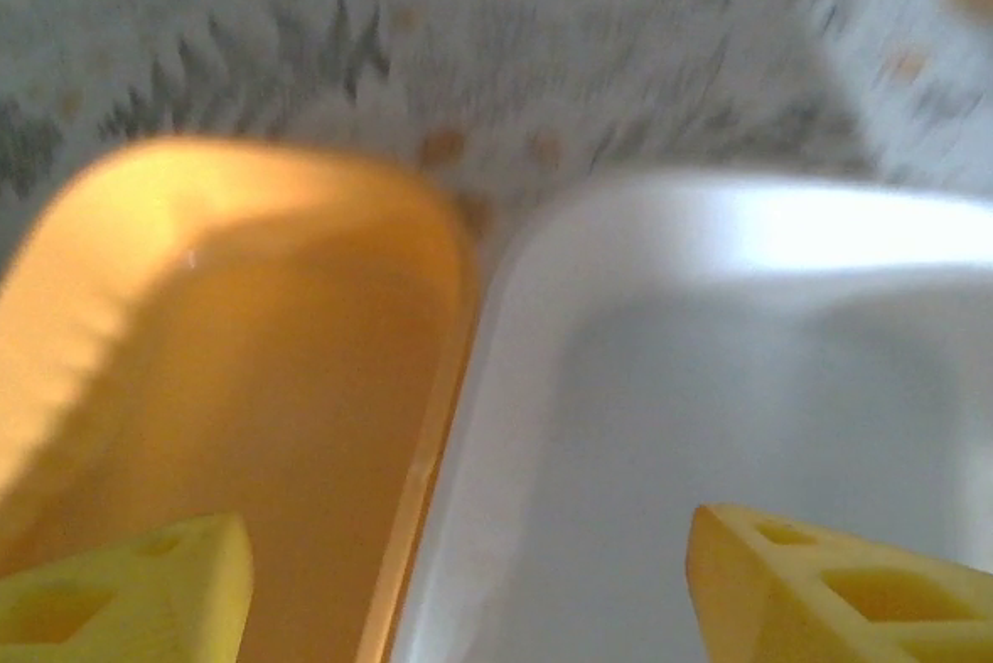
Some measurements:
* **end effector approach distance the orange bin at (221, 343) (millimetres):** 163
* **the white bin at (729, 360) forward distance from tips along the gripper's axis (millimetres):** 123
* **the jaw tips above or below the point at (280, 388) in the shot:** below
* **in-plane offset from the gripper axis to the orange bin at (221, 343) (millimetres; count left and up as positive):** 97, -60
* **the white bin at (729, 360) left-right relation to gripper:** right
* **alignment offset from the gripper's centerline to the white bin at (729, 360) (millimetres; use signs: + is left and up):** -91, -44
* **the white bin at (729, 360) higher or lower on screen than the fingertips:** higher
